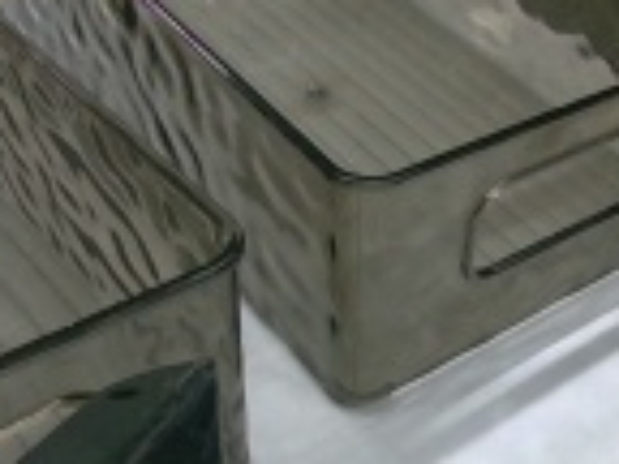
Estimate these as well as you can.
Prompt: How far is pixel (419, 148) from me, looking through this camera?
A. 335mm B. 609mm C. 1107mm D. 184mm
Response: A. 335mm

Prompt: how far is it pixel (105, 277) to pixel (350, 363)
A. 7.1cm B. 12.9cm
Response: A. 7.1cm

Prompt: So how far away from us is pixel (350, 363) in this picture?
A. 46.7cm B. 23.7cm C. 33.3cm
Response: B. 23.7cm

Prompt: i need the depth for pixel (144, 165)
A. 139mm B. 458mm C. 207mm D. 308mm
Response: C. 207mm

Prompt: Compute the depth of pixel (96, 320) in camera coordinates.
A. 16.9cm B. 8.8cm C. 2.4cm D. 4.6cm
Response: A. 16.9cm

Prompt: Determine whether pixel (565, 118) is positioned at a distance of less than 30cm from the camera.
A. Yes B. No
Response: A. Yes

